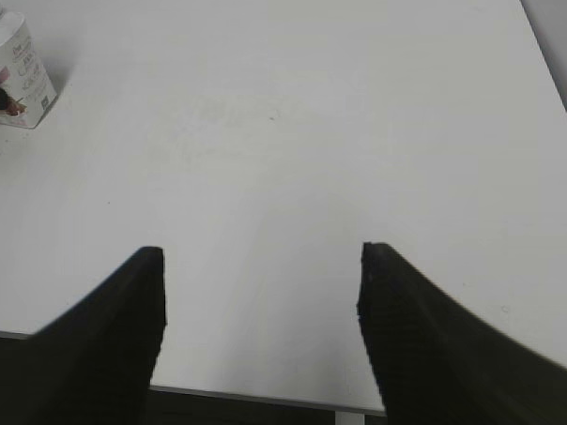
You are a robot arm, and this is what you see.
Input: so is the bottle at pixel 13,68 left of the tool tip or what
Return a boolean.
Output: True
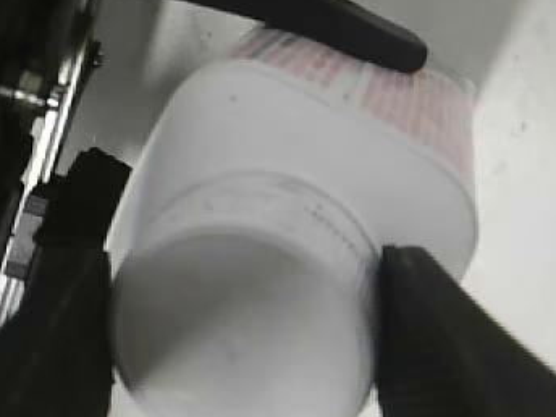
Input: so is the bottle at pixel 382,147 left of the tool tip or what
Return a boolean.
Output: False
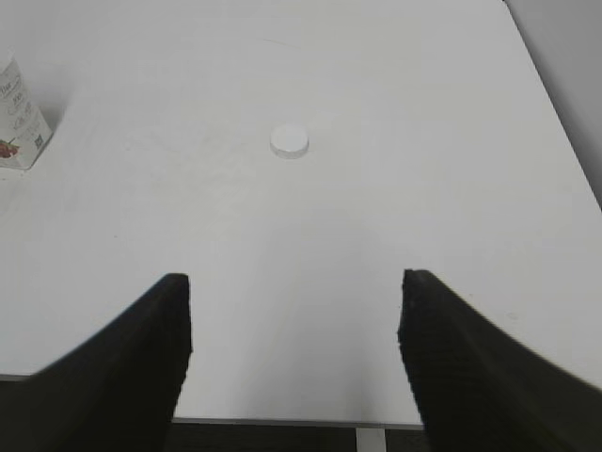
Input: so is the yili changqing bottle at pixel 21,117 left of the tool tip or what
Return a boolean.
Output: True
